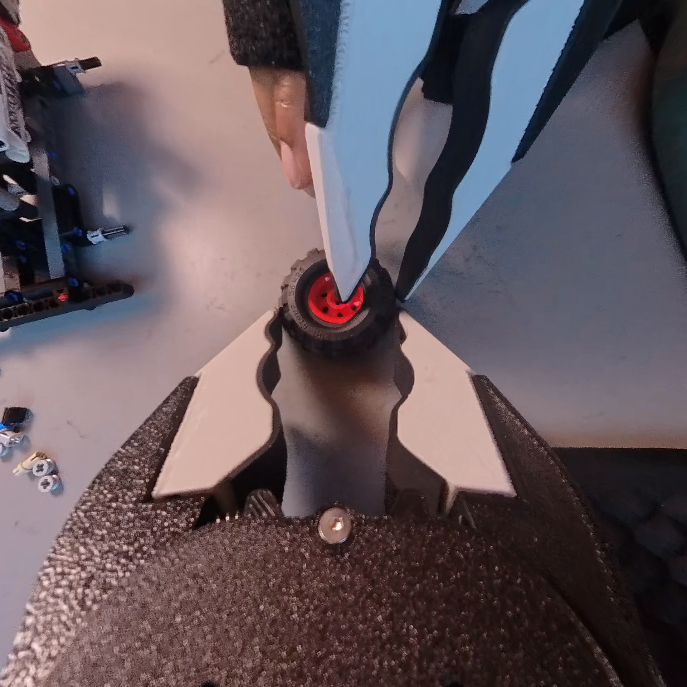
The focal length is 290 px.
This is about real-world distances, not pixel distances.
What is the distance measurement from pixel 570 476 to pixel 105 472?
161 mm

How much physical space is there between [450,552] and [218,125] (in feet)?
0.781

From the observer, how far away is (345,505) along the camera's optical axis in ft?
0.453

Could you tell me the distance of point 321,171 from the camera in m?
0.086

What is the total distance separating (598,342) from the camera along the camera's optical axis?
147 millimetres

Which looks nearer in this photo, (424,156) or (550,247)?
(424,156)

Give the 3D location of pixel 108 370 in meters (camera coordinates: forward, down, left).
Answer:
(0.155, 0.015, 0.126)

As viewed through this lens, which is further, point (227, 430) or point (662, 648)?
point (662, 648)

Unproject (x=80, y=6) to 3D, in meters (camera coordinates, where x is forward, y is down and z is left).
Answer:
(0.204, -0.238, 0.186)

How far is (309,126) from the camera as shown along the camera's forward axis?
0.270 feet

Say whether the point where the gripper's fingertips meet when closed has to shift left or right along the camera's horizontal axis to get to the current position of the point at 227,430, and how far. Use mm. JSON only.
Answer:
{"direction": "left", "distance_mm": 30}

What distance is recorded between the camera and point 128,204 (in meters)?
0.174

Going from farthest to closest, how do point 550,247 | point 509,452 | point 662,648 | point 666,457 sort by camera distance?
point 550,247, point 666,457, point 662,648, point 509,452

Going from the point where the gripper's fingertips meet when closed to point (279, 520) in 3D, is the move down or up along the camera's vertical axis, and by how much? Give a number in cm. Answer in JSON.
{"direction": "down", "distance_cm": 4.7}

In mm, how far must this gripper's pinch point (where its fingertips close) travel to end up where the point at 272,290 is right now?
43

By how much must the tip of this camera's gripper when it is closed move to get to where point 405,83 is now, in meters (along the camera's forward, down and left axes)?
(-0.077, -0.054, -0.016)

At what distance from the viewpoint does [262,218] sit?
0.168 m

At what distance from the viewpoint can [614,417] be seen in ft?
0.458

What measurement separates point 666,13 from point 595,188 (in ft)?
0.416

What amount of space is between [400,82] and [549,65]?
4.9 cm

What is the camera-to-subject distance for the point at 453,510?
6.4 centimetres

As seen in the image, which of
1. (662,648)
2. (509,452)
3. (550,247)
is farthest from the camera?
(550,247)

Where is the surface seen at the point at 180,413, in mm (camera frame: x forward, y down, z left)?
(79, 19, 45)

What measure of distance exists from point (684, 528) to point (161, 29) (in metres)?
0.395

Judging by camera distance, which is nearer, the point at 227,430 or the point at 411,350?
the point at 227,430

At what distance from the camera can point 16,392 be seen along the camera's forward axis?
6.08 inches

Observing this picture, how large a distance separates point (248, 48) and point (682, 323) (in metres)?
0.220
